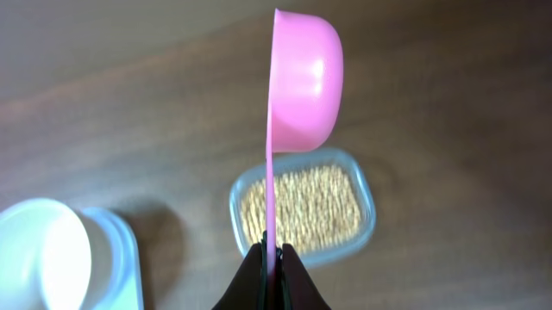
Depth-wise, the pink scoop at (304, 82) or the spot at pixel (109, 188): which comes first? The pink scoop at (304, 82)
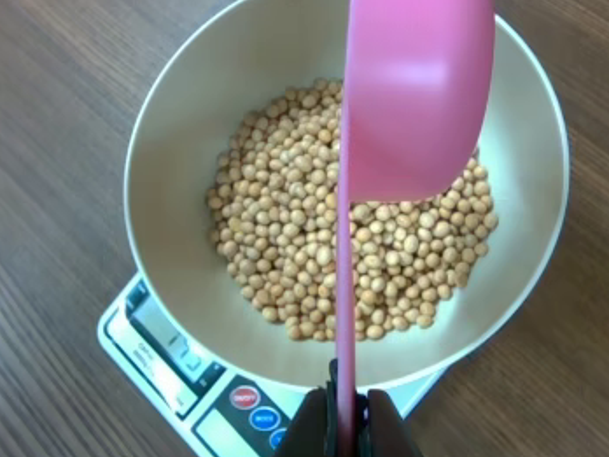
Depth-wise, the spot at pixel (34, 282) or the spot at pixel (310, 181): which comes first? The spot at pixel (310, 181)
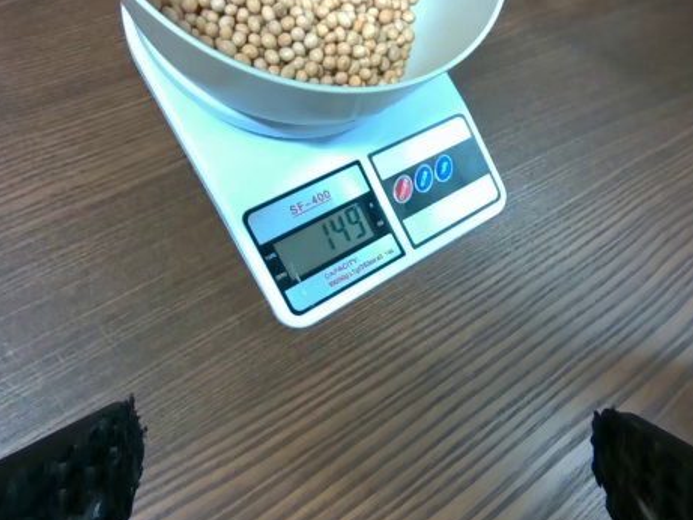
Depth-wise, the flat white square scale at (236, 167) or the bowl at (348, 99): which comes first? The bowl
